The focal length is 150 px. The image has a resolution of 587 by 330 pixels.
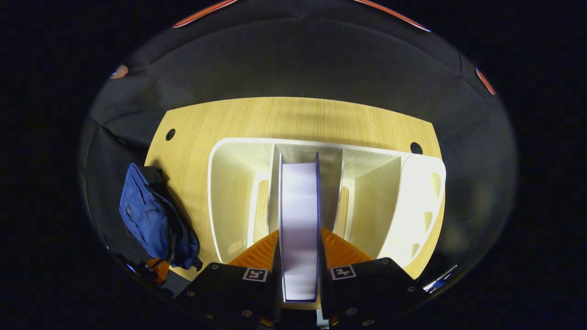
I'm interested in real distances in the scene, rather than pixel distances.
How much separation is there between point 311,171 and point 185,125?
1.735 ft

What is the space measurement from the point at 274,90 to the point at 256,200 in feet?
1.13

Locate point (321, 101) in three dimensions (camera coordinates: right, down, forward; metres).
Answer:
(0.085, -0.236, 0.404)

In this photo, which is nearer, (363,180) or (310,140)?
(363,180)

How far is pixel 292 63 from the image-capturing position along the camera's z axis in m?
0.23

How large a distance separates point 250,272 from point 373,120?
0.48 meters

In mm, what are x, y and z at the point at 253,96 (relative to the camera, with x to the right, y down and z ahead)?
(-131, -265, 414)

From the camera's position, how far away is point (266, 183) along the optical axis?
1.097 ft

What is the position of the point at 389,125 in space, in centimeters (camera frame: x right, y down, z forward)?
(30.5, -15.7, 38.0)

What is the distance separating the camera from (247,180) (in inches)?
12.54

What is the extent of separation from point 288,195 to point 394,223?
152 millimetres

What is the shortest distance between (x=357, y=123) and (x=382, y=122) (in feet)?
0.31

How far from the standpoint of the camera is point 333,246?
4.02 inches

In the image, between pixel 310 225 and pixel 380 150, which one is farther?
pixel 380 150

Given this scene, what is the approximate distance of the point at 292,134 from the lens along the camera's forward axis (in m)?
0.38

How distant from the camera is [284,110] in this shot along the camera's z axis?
1.320 feet

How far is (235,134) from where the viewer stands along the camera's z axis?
389mm

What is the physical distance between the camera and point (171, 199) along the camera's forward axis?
1.070ft

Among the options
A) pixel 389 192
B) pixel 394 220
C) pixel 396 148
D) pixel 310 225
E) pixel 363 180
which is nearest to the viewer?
pixel 310 225

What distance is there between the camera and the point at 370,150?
0.539 ft

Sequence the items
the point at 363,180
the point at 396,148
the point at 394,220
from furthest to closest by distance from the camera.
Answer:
the point at 396,148 > the point at 363,180 > the point at 394,220

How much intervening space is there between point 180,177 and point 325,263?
480 millimetres

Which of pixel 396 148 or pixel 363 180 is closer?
pixel 363 180
